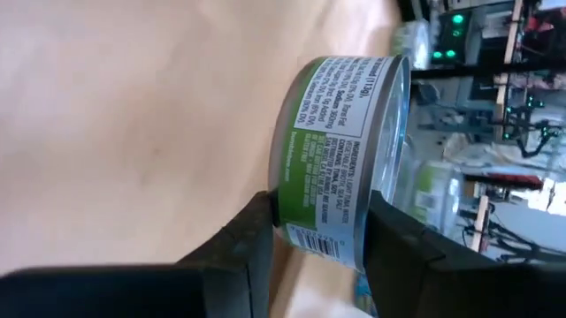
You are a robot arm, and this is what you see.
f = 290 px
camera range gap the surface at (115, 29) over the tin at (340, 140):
49 mm.
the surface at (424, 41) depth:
405 mm.
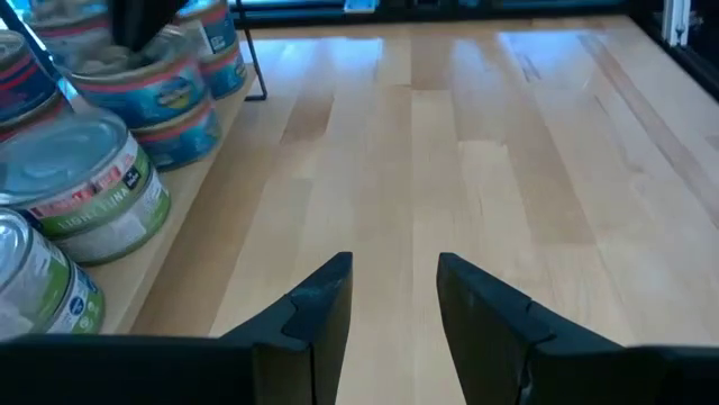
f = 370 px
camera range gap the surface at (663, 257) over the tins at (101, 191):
49 mm.
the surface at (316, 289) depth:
78 mm.
